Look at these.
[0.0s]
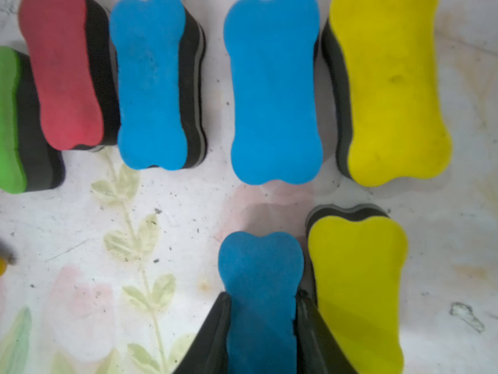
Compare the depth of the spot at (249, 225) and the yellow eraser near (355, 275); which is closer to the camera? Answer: the yellow eraser near (355, 275)
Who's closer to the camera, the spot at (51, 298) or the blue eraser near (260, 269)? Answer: the blue eraser near (260, 269)
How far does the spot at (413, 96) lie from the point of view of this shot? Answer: 72 millimeters
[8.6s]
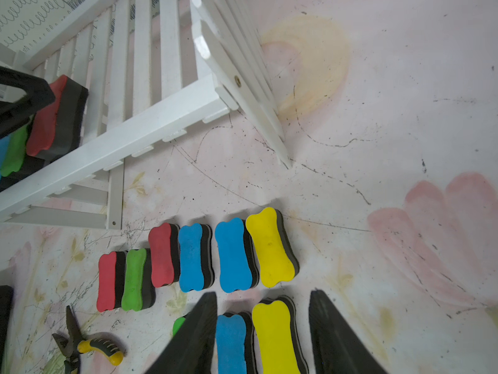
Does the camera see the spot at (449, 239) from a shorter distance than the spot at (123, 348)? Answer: yep
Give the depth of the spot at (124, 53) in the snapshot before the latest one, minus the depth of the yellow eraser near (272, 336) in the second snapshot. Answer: -99 millimeters
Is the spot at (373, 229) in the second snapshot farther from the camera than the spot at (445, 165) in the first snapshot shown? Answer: yep
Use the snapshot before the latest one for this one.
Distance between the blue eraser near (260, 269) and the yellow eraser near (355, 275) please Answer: 40 millimeters
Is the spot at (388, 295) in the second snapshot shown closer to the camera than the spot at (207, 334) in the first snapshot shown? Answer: nope
